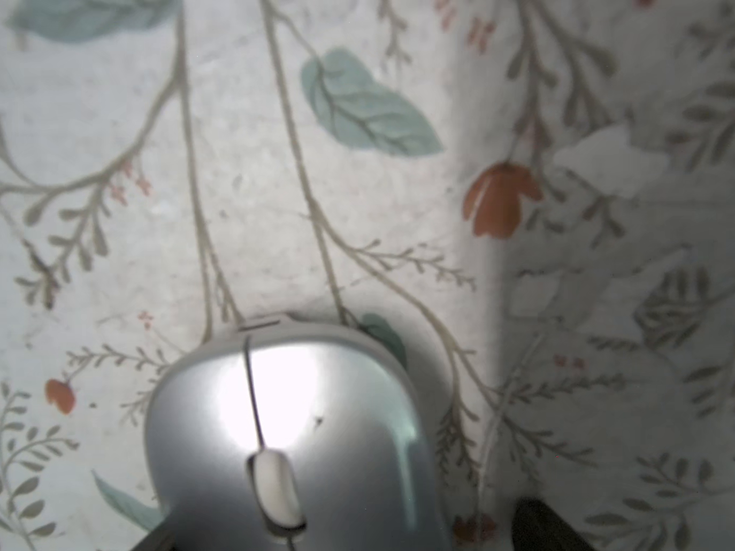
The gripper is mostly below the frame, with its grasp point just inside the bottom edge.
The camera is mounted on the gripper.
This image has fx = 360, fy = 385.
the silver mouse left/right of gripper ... left
